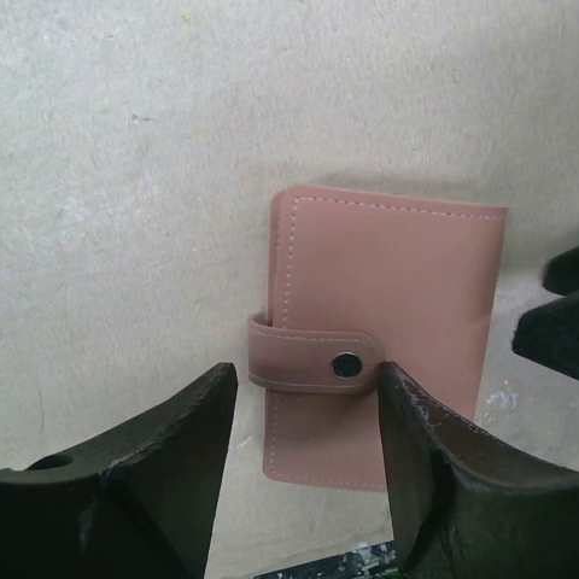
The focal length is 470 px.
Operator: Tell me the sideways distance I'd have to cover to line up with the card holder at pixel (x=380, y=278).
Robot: Estimate: 0.9 inches right.
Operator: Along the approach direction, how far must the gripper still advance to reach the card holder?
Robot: Around 0.7 inches forward.
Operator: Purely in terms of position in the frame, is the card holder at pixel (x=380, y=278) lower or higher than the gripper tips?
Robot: The card holder at pixel (x=380, y=278) is higher in the frame.
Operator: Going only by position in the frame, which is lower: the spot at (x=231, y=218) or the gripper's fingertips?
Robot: The gripper's fingertips are lower in the frame.
